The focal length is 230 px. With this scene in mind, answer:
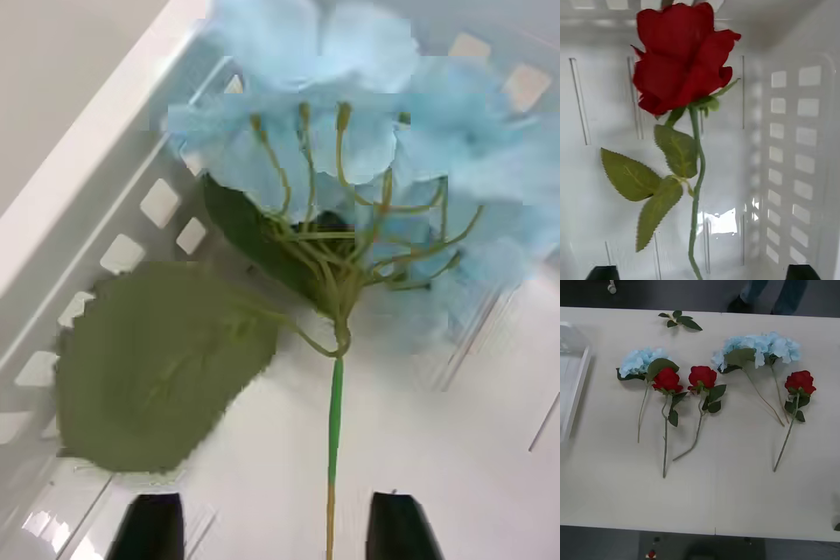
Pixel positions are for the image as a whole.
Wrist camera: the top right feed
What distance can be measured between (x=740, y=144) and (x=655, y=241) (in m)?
0.140

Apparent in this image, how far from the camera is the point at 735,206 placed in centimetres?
26.2

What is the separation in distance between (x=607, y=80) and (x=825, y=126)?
0.606 ft

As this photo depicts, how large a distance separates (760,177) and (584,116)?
19.3cm

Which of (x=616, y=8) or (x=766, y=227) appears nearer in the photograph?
(x=616, y=8)

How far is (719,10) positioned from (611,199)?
194 millimetres

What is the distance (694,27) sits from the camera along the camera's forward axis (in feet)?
0.483

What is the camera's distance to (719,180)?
250 millimetres

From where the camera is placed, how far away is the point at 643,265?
24.2 cm

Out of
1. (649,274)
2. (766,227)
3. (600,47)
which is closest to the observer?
(600,47)

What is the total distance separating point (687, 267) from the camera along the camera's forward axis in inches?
10.16

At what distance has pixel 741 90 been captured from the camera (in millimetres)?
240

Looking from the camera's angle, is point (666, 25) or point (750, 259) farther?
point (750, 259)

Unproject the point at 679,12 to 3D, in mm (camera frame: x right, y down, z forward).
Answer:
(-13, -76, 143)

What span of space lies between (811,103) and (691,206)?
0.154 metres

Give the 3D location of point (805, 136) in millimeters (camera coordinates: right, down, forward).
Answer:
(92, -3, 201)

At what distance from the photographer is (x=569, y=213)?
21.1cm

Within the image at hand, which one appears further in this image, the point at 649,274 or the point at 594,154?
the point at 649,274

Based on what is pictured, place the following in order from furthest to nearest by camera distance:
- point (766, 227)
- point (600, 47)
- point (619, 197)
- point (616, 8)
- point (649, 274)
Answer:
point (766, 227) → point (649, 274) → point (619, 197) → point (600, 47) → point (616, 8)

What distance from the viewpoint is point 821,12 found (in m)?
0.174

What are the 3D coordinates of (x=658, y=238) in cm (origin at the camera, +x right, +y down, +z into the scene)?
(-4.5, 10.8, 24.2)

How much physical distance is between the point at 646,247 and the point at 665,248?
0.073ft

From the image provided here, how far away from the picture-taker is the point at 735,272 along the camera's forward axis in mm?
280
